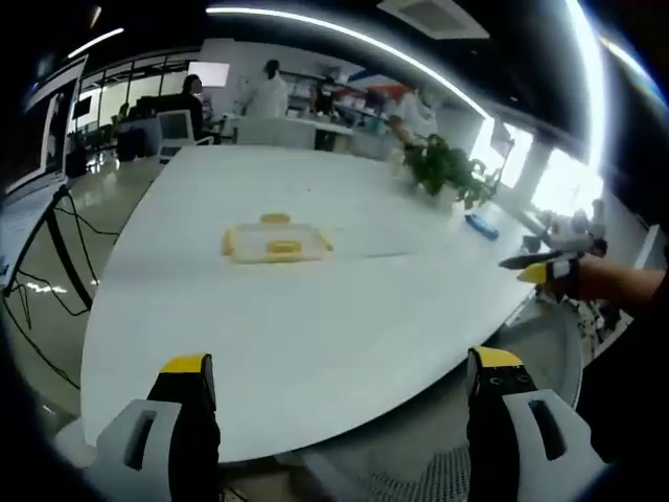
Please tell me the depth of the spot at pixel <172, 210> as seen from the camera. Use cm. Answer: 40.0 cm
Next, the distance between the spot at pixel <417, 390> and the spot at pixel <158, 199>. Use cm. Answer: 68.4 cm
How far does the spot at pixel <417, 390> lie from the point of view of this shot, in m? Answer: 0.235 m
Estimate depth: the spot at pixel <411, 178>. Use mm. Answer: 990 mm
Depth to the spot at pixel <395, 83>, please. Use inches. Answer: 181.1 in
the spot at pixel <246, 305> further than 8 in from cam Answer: yes
